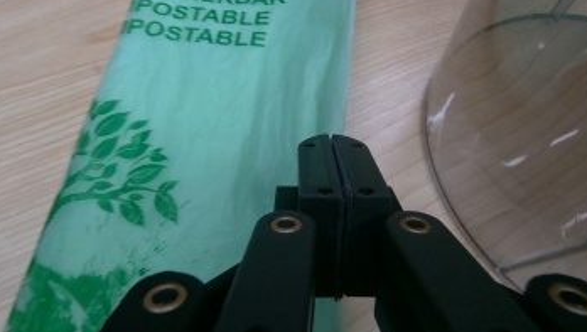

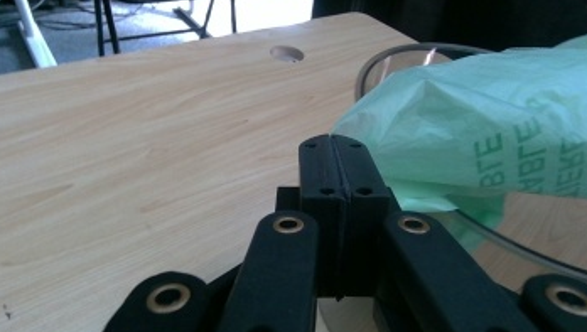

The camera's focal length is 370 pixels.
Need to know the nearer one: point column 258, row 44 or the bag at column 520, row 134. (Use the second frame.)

It's the bag at column 520, row 134.

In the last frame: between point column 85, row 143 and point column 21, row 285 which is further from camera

Point column 85, row 143 is farther.

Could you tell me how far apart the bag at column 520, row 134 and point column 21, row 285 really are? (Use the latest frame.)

My estimate is 0.288 metres.

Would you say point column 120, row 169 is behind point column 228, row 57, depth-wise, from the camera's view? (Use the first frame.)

Nope.

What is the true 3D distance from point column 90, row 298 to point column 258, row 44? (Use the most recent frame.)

Somewhere around 0.404 metres.

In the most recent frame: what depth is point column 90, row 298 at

Maybe 0.238 metres.

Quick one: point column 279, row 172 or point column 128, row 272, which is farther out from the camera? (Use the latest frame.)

Point column 279, row 172 is farther.

